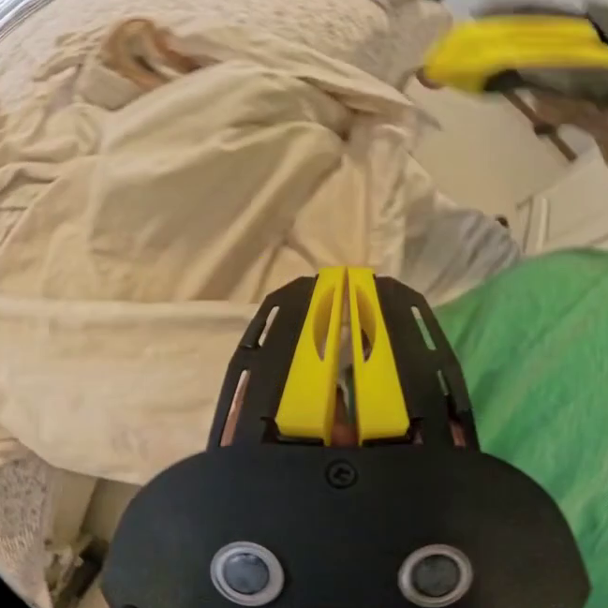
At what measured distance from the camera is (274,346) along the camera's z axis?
86 mm

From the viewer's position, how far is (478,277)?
0.601 feet

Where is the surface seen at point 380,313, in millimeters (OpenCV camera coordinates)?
(27, 4, 92)

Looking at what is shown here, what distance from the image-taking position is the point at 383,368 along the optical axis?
7.5 centimetres

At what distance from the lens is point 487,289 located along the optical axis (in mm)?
162

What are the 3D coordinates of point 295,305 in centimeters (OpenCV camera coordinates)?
(-0.3, 0.1, 10.0)

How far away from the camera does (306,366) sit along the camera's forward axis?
3.13 inches

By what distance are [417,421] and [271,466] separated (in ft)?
0.13

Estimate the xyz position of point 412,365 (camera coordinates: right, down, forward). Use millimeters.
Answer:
(32, 19, 74)

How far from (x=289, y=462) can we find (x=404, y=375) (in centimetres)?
4.0

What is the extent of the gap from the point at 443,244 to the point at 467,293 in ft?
0.15

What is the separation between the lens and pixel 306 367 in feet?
0.26

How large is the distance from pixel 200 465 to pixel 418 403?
0.187 ft

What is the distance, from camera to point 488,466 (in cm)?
4.4

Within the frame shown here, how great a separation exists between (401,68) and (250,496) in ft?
2.75

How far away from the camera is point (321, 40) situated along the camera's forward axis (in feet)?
0.85

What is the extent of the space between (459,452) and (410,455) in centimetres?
1.1

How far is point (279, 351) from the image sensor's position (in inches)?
3.34
